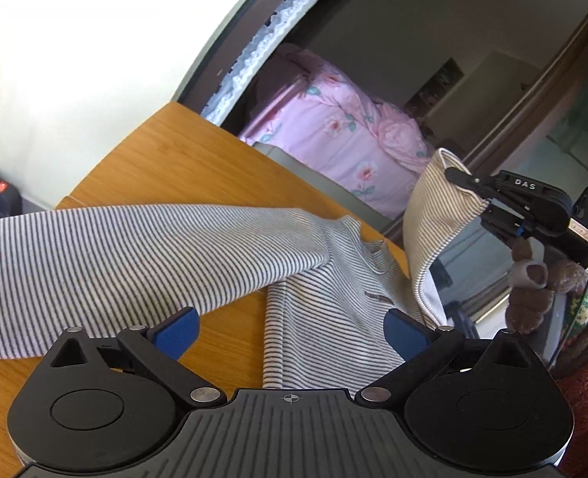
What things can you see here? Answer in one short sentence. A striped long-sleeved shirt, a wooden table, a bed with pink floral bedding, a black gripper with blue pads, and another robotic gripper on the right.
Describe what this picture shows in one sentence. Seen from a gripper's camera, a striped shirt is spread on a wooden table while another robotic gripper at the right holds up one of its sleeves, with a bed in the background.
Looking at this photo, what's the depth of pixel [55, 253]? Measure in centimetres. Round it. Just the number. 13
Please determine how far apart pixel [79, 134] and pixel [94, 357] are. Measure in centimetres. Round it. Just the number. 59
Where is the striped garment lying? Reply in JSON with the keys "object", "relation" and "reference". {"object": "striped shirt", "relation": "on", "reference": "wooden table"}
